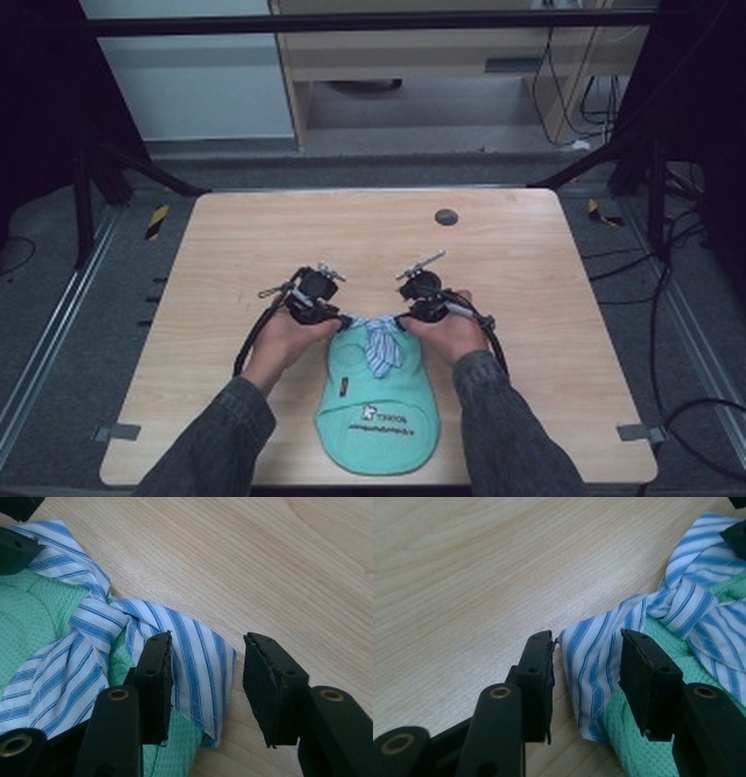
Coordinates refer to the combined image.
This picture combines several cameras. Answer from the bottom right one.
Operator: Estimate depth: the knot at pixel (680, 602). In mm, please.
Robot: 117
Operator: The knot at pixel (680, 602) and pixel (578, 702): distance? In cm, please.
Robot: 7
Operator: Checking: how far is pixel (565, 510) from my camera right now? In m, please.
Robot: 0.15
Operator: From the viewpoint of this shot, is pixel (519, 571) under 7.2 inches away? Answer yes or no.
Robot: yes
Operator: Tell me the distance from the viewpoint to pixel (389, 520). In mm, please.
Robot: 138
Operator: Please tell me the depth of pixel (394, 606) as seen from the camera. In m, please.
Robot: 0.13
